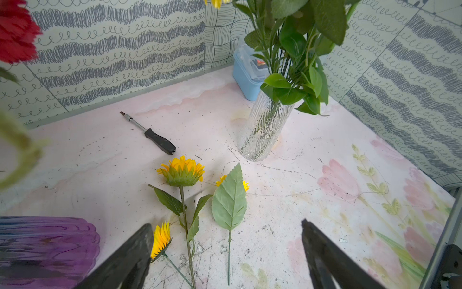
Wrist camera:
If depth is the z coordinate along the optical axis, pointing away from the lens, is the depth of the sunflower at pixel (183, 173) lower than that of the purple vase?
no
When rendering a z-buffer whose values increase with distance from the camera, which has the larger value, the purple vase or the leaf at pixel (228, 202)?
the leaf
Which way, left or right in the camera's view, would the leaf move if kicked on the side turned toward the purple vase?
right
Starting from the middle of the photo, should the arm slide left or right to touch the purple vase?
left
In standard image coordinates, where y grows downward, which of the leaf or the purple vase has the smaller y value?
the leaf
